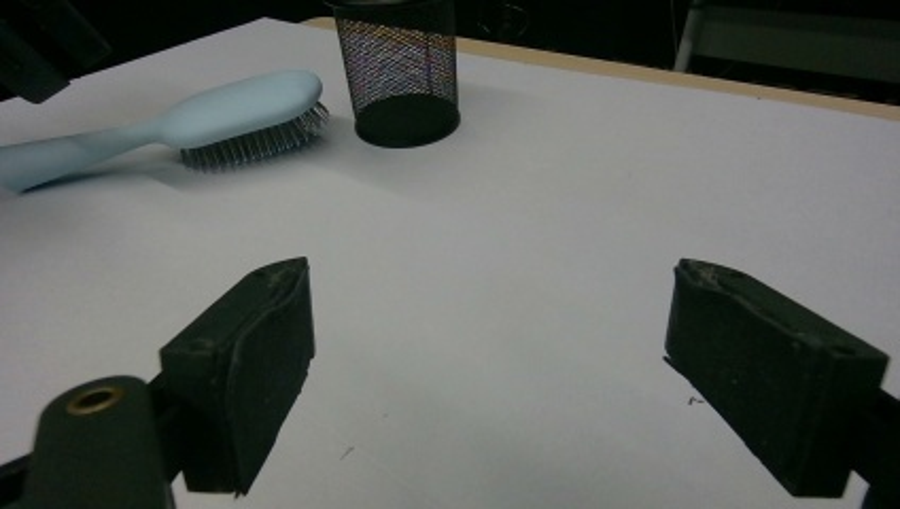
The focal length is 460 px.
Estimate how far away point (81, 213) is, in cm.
30.1
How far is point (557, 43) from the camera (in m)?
1.788
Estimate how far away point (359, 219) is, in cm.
27.9
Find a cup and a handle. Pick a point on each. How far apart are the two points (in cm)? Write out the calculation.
Cup: at (395, 32), depth: about 28.6 cm
Handle: at (35, 162), depth: about 31.1 cm
Offset in the image plane: about 25.9 cm
Depth offset = 31.1 - 28.6 = 2.5 cm
Total distance = sqrt(offset in the image plane^2 + depth offset^2) = sqrt(25.9^2 + 2.5^2) = 26.0 cm
